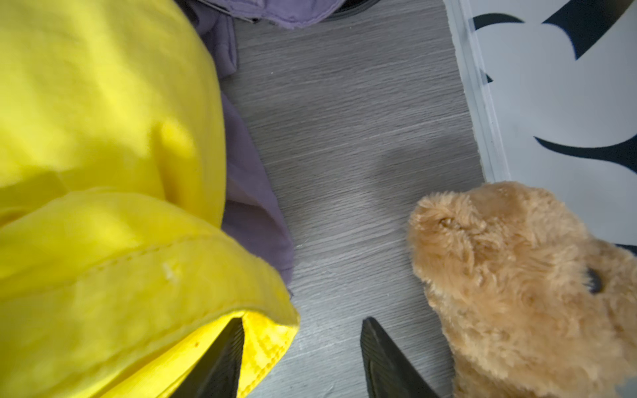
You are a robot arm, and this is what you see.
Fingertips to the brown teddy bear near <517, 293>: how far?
It measures 4.5 in.

